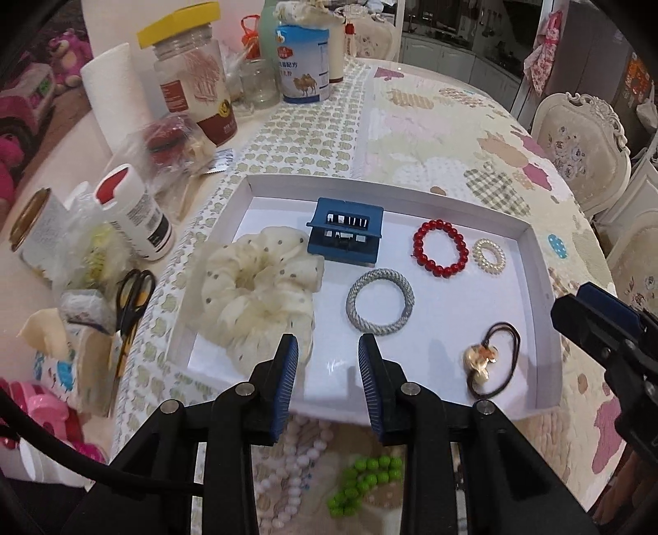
How long would a straight line from the blue-and-white tin at (303, 62) to the yellow-lidded jar at (193, 78) be?
a: 20.8 centimeters b: 43.0 centimeters

a: 20.8 centimeters

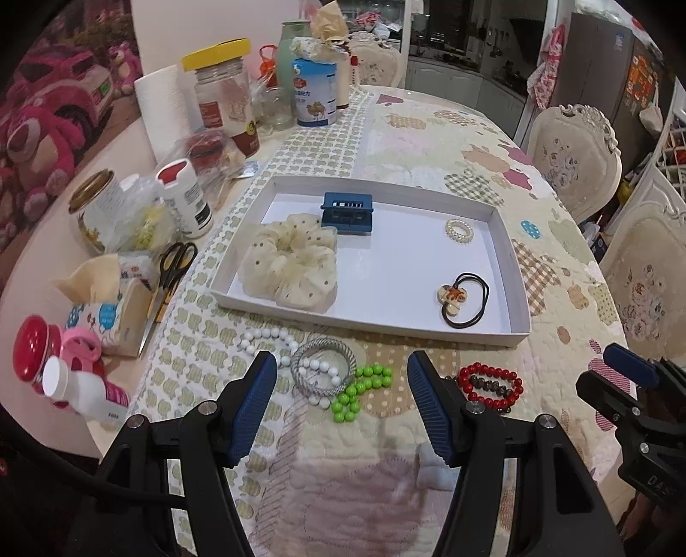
How long would a straight line from pixel (222, 413) to the paper roll at (165, 112) be?
a: 22.5 centimeters b: 5.0 centimeters c: 48.0 centimeters d: 10.6 centimeters

c: 48.0 centimeters

